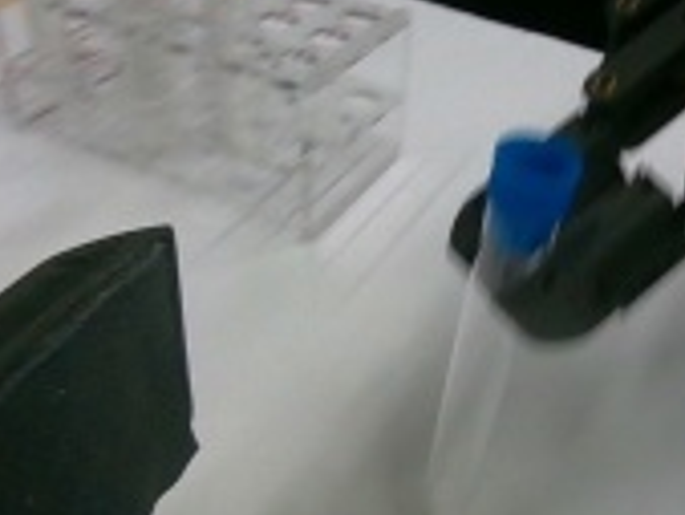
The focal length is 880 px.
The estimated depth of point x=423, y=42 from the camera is 508 mm.
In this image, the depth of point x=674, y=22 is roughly 186 mm.
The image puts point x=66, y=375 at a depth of 78 mm.
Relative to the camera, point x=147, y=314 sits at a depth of 89 mm.
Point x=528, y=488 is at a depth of 274 mm.
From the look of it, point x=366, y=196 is 393 mm from the camera.
